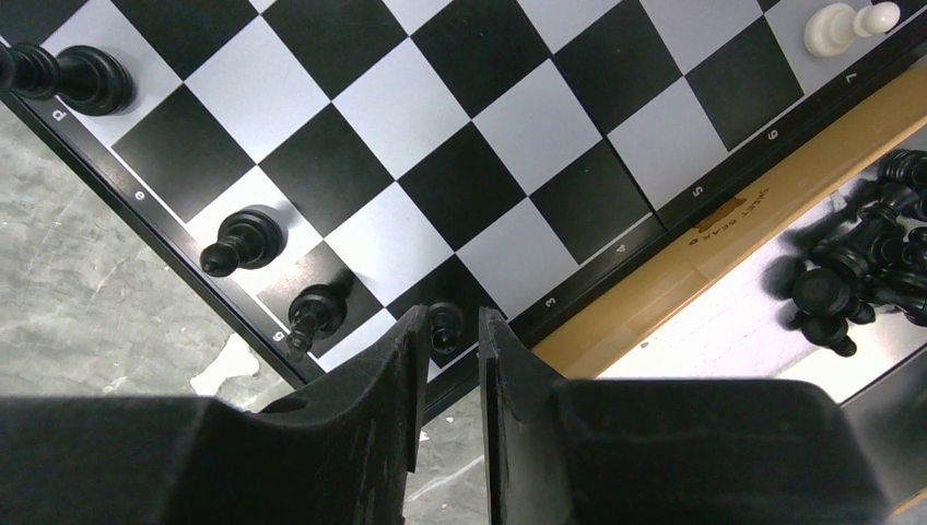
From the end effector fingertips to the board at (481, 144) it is 58 mm.
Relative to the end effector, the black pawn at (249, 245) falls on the left.
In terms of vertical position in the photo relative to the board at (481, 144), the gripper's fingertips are further down.
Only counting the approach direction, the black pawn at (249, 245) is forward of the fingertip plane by 15 mm.
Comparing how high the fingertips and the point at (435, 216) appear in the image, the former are lower.
